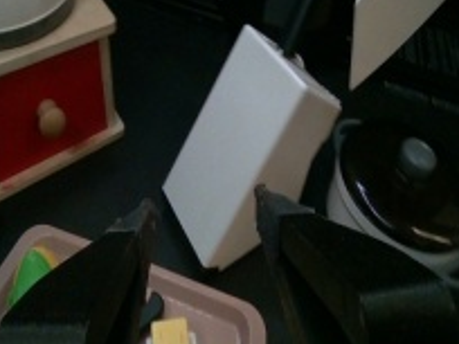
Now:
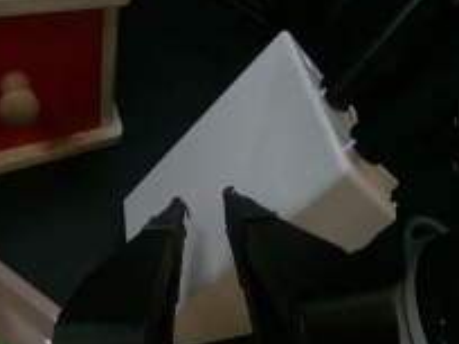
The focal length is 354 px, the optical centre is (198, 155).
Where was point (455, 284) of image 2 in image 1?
[366, 152]
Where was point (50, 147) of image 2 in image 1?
[75, 150]
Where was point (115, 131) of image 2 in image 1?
[119, 128]
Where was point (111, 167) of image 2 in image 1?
[120, 154]
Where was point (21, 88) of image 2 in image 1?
[52, 109]
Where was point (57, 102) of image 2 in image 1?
[75, 115]
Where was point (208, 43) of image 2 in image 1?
[178, 47]
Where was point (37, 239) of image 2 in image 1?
[77, 213]
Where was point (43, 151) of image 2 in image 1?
[71, 154]
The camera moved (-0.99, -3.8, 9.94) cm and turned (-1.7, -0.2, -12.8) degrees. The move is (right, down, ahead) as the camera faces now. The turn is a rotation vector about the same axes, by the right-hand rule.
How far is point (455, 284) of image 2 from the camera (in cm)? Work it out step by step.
Match in image 1: (366, 152)
Lens distortion: small, but non-square pixels can throw off triangulation
Depth by eye ≈ 21.8 cm
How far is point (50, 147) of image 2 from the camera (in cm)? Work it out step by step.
Match in image 1: (75, 150)
Lens distortion: small
Corrected for the turn = (75, 150) rotated by (1.7, 0.2, 12.8) degrees = (81, 113)
Shift in y = 113 - 147 = -34 px
Pixels from centre = 113 - 155 = -42 px
Depth = (focal length × move down - pixels from centre × move ahead) / shift = (354 × (-3.8) - (-42) × 9.94) / (-34) = (-1345.2 - (-417.48)) / (-34) = -927.72 / (-34) = 27.3 cm
